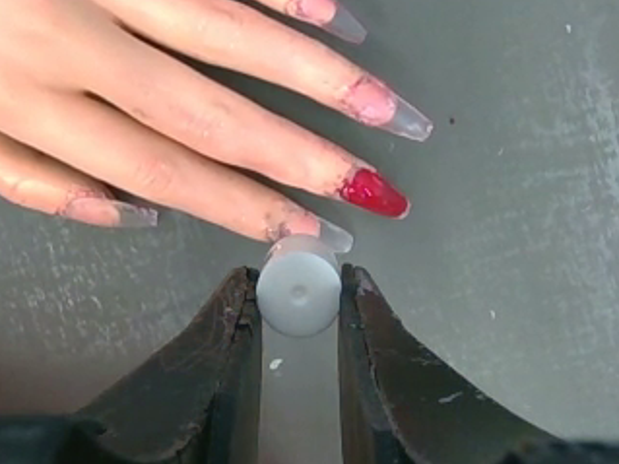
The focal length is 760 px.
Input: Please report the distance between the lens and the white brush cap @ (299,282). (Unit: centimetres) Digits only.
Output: 12.5
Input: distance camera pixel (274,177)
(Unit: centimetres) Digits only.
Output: 19.4
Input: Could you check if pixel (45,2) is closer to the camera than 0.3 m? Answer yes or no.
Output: yes
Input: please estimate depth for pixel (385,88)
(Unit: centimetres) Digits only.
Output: 18.9
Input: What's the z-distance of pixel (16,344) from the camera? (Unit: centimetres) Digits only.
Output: 22.6
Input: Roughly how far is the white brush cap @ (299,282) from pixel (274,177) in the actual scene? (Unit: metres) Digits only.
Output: 0.073
